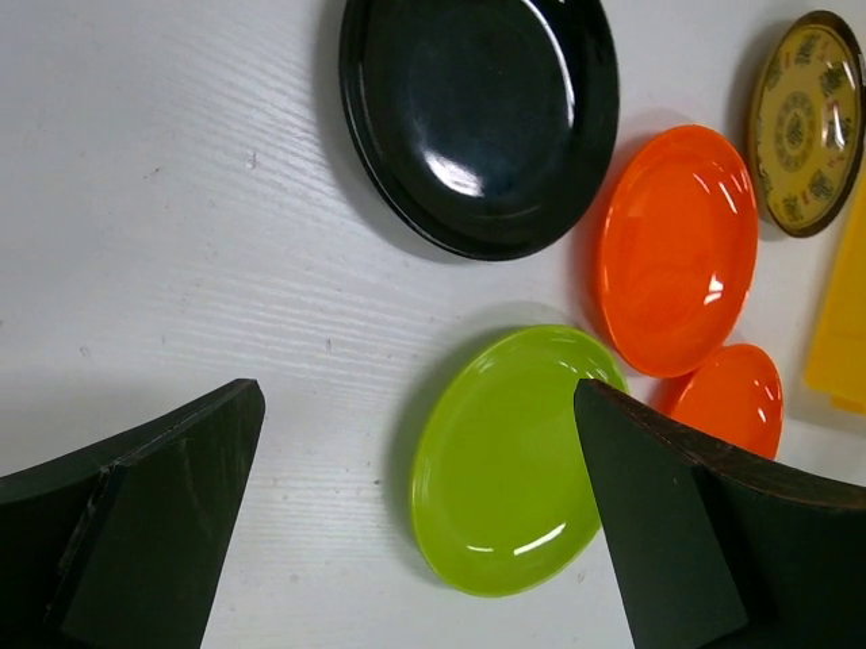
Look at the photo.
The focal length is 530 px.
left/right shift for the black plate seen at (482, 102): right 0.028m
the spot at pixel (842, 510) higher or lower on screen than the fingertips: lower
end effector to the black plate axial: 0.155m
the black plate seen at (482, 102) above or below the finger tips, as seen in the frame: above
